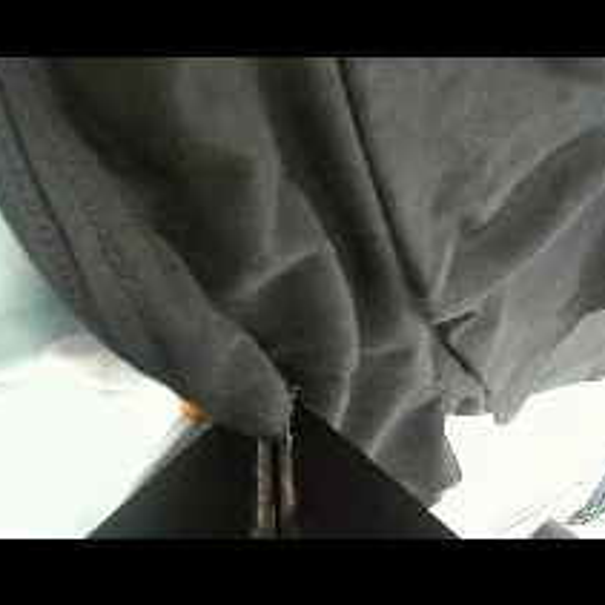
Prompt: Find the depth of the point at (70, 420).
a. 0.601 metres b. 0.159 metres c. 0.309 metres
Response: b

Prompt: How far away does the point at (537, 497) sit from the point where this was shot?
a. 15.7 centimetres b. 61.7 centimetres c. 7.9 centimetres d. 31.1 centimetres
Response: b

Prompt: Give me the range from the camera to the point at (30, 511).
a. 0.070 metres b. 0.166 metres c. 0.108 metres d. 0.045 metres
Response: b

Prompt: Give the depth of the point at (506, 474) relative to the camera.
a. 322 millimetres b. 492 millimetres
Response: b

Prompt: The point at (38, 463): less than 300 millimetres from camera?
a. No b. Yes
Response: b

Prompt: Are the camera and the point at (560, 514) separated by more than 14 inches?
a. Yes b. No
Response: a

